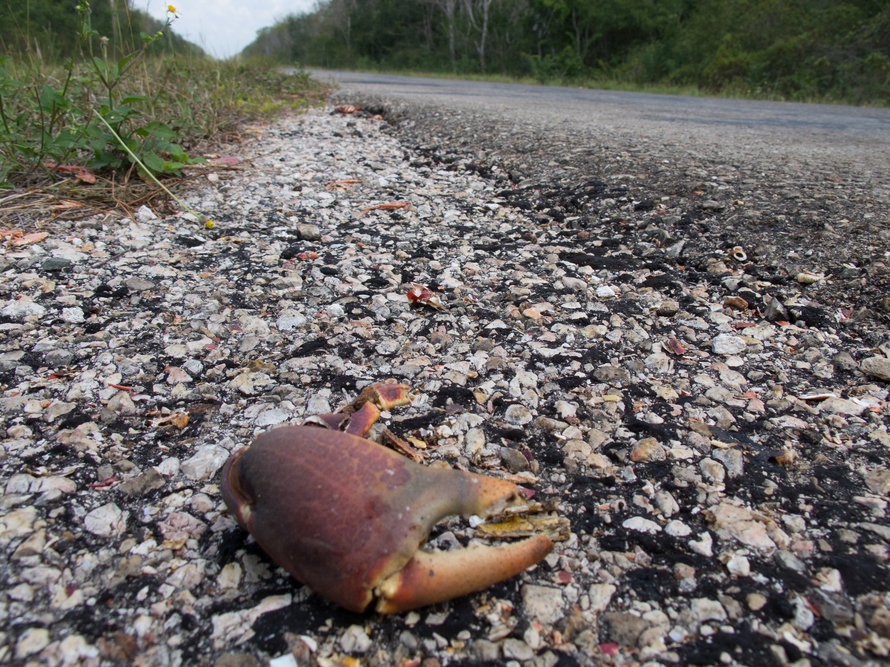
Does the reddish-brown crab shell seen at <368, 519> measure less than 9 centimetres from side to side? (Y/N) Y
